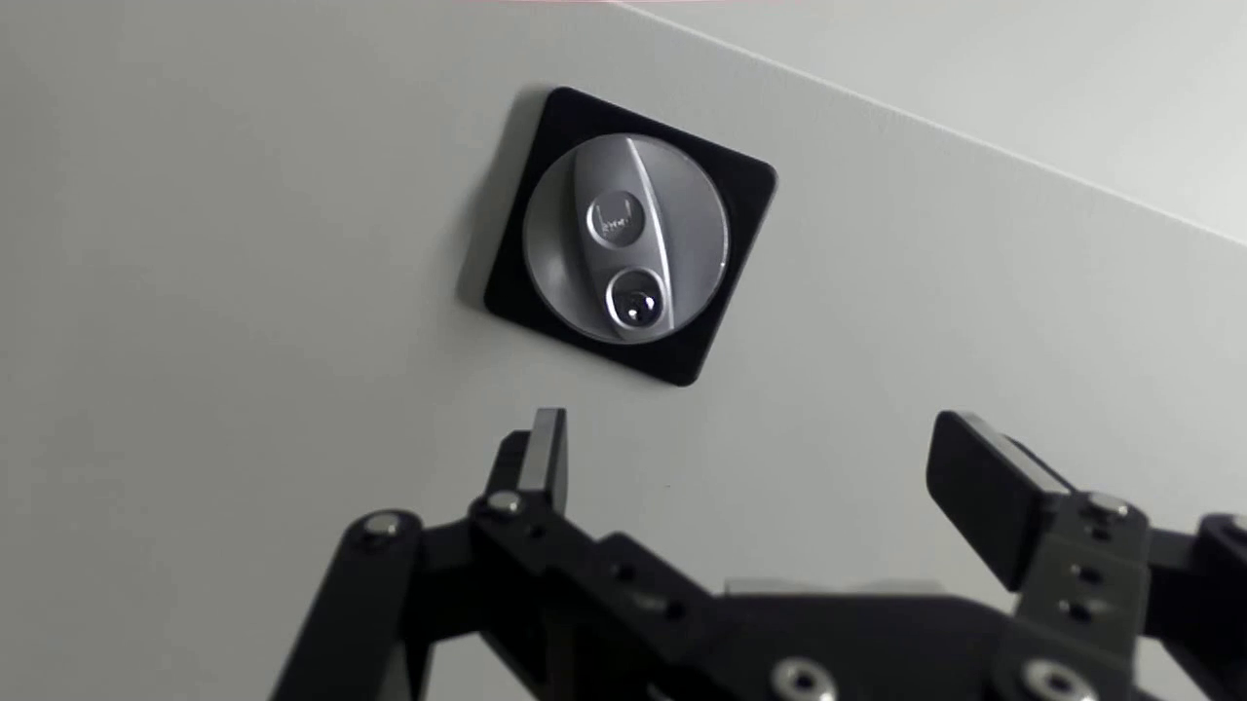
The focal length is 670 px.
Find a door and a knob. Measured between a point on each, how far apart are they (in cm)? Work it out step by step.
Door: at (274, 274), depth ≈ 28.3 cm
Knob: at (624, 239), depth ≈ 25.8 cm
Offset across the image ≈ 14.9 cm
Depth offset = 28.3 − 25.8 = 2.5 cm
Straight-line distance = √(offset across the image² + depth offset²) = √(14.9² + 2.5²) = 15.1 cm
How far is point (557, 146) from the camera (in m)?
0.264
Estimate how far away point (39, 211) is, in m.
0.284
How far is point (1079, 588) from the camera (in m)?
0.086
